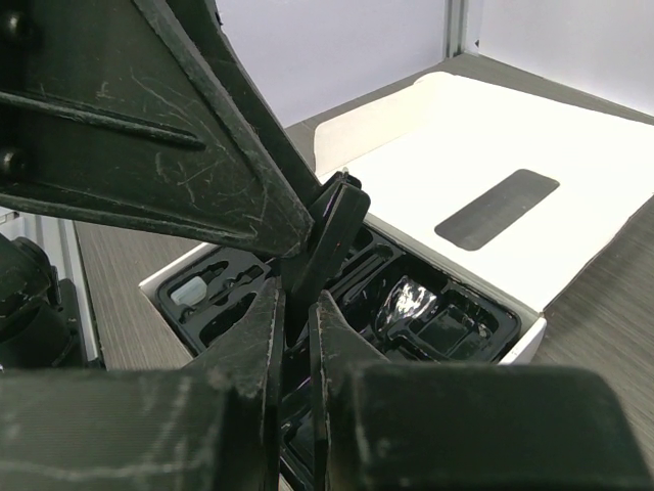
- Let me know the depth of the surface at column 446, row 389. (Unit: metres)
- Somewhere near 0.033 m.
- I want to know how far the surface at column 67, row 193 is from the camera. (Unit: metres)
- The depth is 0.106 m.
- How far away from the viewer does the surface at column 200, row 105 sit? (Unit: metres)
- About 0.105 m from the camera.
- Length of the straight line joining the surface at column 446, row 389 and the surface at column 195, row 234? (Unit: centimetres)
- About 8.9 cm, straight-line.
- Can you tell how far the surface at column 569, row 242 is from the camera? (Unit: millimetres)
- I'd estimate 373 mm.
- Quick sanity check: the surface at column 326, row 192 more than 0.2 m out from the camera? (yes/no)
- no
